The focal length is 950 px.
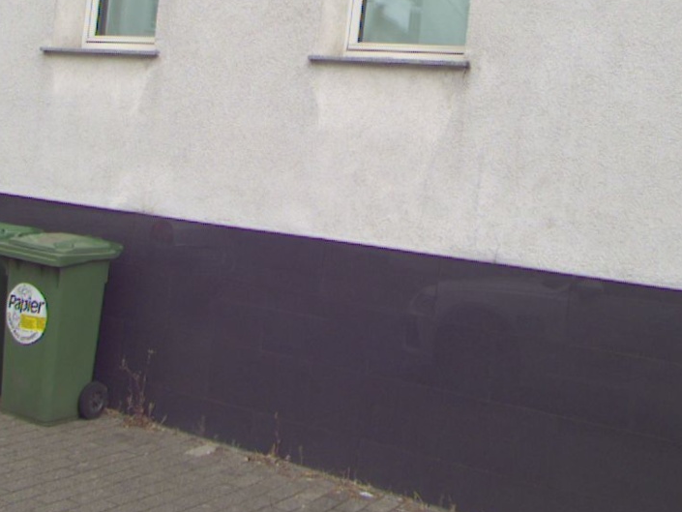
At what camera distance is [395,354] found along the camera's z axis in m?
4.47

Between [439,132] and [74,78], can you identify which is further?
[74,78]

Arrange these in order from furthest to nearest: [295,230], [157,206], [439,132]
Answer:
[157,206], [295,230], [439,132]

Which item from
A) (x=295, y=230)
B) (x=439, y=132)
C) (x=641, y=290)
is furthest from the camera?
(x=295, y=230)

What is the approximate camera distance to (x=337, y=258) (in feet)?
15.2

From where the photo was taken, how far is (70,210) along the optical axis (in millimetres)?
5435

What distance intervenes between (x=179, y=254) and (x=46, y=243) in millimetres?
689

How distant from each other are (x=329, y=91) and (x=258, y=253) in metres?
0.86

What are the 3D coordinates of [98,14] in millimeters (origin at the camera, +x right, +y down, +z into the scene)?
(-1502, -1437, 5753)

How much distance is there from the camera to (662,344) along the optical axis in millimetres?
3964

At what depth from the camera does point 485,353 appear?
431 cm

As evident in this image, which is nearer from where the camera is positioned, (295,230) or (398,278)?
(398,278)

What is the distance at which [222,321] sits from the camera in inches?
194

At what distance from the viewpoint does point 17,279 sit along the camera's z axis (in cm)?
487

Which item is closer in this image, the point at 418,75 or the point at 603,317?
the point at 603,317

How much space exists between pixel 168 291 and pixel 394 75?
1.65 m

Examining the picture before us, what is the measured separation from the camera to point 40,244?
4.88 m

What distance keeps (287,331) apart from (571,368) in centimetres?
140

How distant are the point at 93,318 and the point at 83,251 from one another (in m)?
0.35

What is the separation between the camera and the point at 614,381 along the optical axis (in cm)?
403

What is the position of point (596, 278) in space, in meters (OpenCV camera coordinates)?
(1.07, 0.09, 4.11)

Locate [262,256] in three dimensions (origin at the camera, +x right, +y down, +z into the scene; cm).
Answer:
(-40, 0, 483)

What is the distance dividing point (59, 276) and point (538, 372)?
2362 millimetres
